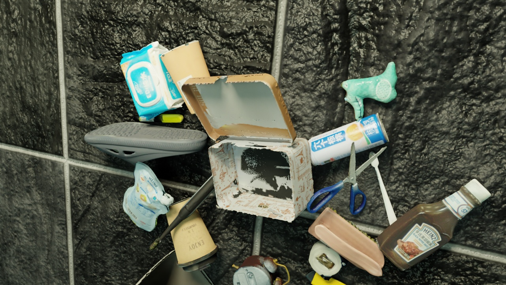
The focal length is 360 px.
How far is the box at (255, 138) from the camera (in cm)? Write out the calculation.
Opposite edges: (236, 74), (282, 220)
Physical size parallel to the image plane ≈ 26.5 cm
Size in the image = √((282 − 236)² + (220 − 74)²) = 153 px
Distance = focal length × physical size / size in the image = 360 × 26.5 / 153 = 62.4 cm
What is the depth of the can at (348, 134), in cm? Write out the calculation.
Opposite edges: (310, 152), (384, 127)
Physical size parallel to the image plane ≈ 13.7 cm
Size in the image = √((384 − 310)² + (152 − 127)²) = 78 px
Distance = focal length × physical size / size in the image = 360 × 13.7 / 78 = 63.2 cm
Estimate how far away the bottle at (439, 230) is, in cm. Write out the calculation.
Opposite edges: (385, 256), (483, 186)
Physical size parallel to the image plane ≈ 20.6 cm
Size in the image = √((483 − 385)² + (256 − 186)²) = 120 px
Distance = focal length × physical size / size in the image = 360 × 20.6 / 120 = 61.8 cm
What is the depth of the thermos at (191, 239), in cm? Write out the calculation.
Opposite edges: (180, 200), (201, 267)
Physical size parallel to the image plane ≈ 14.9 cm
Size in the image = √((201 − 180)² + (267 − 200)²) = 70 px
Distance = focal length × physical size / size in the image = 360 × 14.9 / 70 = 76.6 cm
